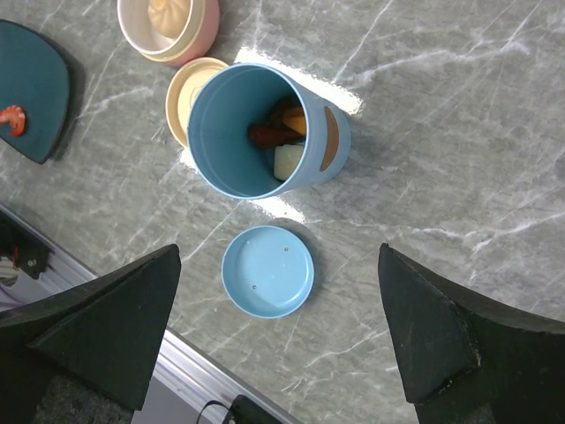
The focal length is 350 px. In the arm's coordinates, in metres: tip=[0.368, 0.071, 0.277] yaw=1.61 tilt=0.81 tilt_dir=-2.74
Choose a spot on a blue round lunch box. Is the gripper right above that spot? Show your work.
Blue round lunch box: pixel (265, 132)
Where the gripper would land: (369, 196)
Error right in the picture ≈ -0.105 m
Error up in the picture ≈ 0.071 m
Picture right, in the arm's axes = (cos(yaw), sin(yaw)) = (cos(1.61), sin(1.61)) = (-0.039, 0.999)
Picture up, in the arm's axes = (-sin(yaw), cos(yaw)) = (-0.999, -0.039)
Move = error right × picture right + error up × picture up = -0.105 × (-0.039, 0.999) + 0.071 × (-0.999, -0.039) = (-0.067, -0.108) m
Goal = tip + move = (0.368, 0.071) + (-0.067, -0.108) = (0.301, -0.037) m
Distance to move = √((-0.067)² + (-0.108)²) = 0.127 m
Lined up (within 0.02 m)? 0.127 ≥ 0.02, so no
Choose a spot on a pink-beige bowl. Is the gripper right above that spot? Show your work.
Pink-beige bowl: pixel (201, 40)
Where the gripper would land: (369, 196)
Error right in the picture ≈ -0.193 m
Error up in the picture ≈ 0.183 m
Picture right, in the arm's axes = (cos(yaw), sin(yaw)) = (cos(1.61), sin(1.61)) = (-0.039, 0.999)
Picture up, in the arm's axes = (-sin(yaw), cos(yaw)) = (-0.999, -0.039)
Move = error right × picture right + error up × picture up = -0.193 × (-0.039, 0.999) + 0.183 × (-0.999, -0.039) = (-0.175, -0.200) m
Goal = tip + move = (0.368, 0.071) + (-0.175, -0.200) = (0.193, -0.129) m
Distance to move = √((-0.175)² + (-0.200)²) = 0.266 m
Lined up (within 0.02 m)? 0.266 ≥ 0.02, so no
